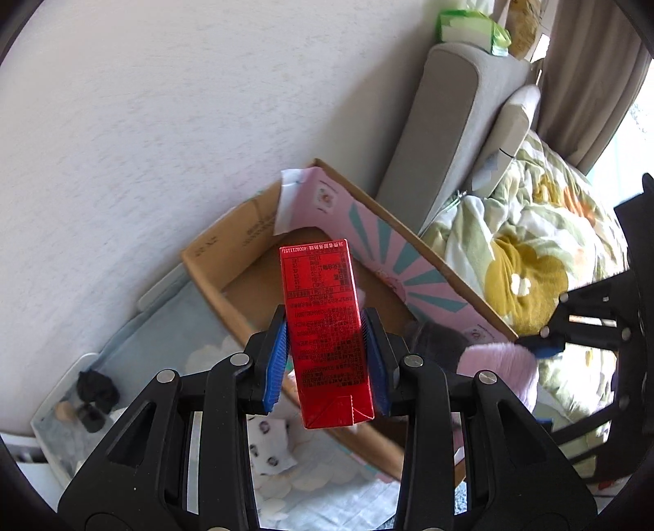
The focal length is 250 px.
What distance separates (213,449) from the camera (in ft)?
0.14

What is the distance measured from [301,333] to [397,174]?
1.514 ft

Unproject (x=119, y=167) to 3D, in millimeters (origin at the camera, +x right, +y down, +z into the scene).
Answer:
(-153, -64, 130)

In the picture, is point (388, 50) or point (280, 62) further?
point (388, 50)

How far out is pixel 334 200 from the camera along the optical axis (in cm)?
26.8

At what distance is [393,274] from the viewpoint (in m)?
0.26

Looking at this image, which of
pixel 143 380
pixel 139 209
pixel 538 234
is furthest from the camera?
pixel 538 234

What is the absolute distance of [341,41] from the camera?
0.679 feet

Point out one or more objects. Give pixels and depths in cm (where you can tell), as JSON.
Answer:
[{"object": "tan knob", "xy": [64, 409]}, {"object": "grey cushion", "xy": [442, 131], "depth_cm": 37.3}, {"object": "open cardboard box", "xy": [229, 262], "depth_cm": 26.2}, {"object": "red carton", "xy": [325, 327], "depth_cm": 10.8}, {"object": "flowered quilt", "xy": [531, 262]}]

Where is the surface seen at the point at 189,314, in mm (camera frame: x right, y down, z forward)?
(-168, 71, 265)

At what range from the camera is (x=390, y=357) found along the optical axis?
0.08 m

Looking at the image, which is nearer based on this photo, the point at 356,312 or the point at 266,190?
the point at 356,312

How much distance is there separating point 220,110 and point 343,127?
0.671ft

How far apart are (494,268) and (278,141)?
0.51m

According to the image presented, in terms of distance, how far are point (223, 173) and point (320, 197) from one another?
0.11 meters

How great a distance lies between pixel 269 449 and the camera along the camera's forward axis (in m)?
0.20

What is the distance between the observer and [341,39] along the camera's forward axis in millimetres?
205

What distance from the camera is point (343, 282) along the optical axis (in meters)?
0.11
